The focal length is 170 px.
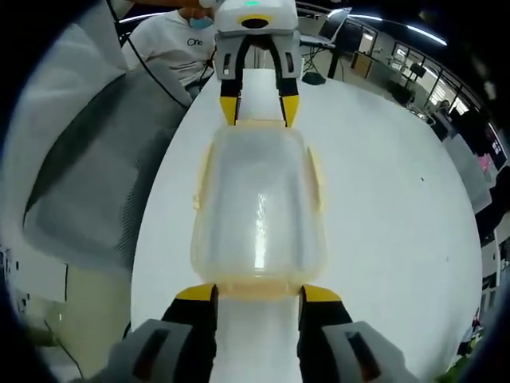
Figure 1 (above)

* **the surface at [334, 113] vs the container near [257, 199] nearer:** the container near [257, 199]
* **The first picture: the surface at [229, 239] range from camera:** 0.179 meters
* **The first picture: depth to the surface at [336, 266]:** 0.184 meters
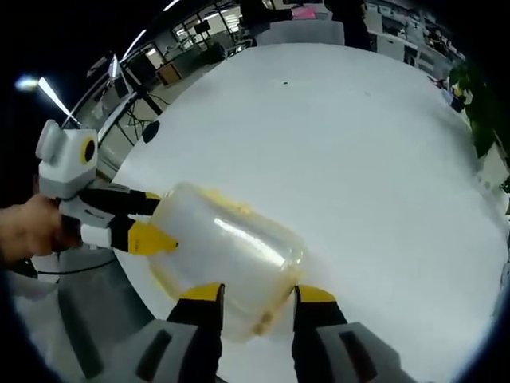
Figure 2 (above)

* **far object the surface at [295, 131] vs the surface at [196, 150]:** the surface at [196, 150]
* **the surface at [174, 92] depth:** 2.979 meters
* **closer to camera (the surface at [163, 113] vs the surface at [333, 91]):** the surface at [333, 91]
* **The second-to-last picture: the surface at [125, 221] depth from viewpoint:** 0.208 meters
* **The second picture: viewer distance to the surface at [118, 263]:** 0.288 meters
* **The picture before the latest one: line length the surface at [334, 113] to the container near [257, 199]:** 0.328 meters
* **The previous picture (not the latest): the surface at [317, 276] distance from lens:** 0.176 meters
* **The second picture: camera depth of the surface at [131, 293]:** 0.245 meters
